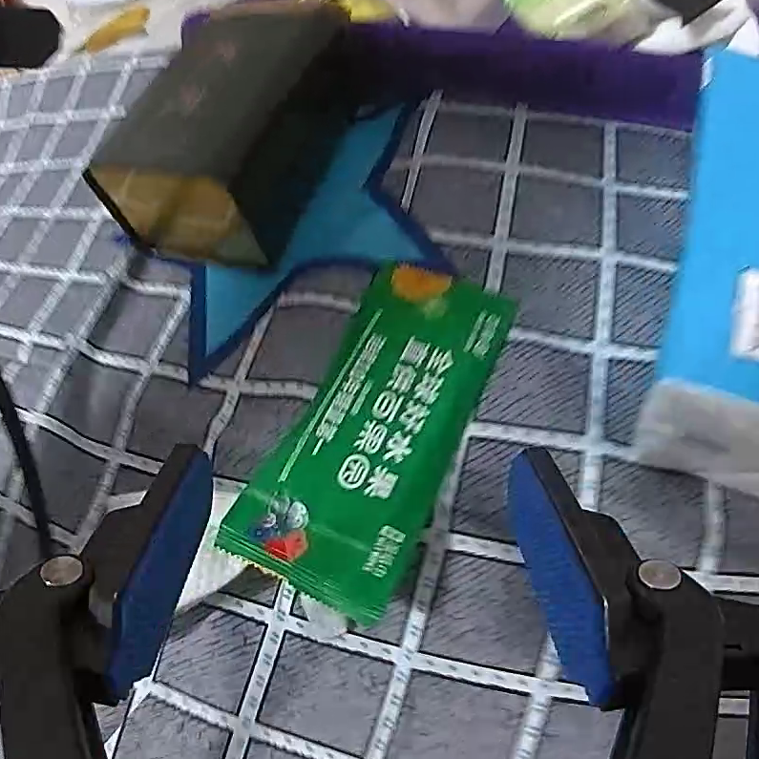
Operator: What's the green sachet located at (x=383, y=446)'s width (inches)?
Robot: Something like 2.0 in.
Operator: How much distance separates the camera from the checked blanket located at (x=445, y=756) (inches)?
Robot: 5.3 in.
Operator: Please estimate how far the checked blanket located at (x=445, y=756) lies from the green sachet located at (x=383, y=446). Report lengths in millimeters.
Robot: I get 101 mm.
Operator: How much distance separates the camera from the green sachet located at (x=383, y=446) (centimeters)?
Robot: Estimated at 17.9 cm.
